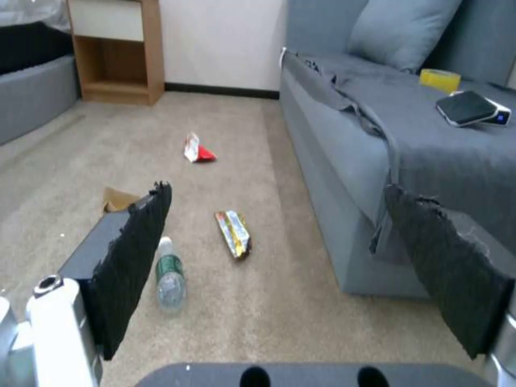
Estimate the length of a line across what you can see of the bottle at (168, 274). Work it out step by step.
True size ≈ 5.4 cm
Endpoints: (156, 275), (183, 273)
Size in pixels = √((183 − 156)² + (275 − 273)²) = 27 px
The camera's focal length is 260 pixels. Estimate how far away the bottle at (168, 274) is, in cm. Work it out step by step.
Distance = focal length × true size ÷ size in pixels = 260 × 5.4 ÷ 27 = 52.0 cm
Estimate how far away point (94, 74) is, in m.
1.611
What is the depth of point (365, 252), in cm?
56.8
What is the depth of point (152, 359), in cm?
47.9
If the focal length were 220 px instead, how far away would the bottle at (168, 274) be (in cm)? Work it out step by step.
Distance = focal length × true size ÷ size in pixels = 220 × 5.4 ÷ 27 = 44.0 cm
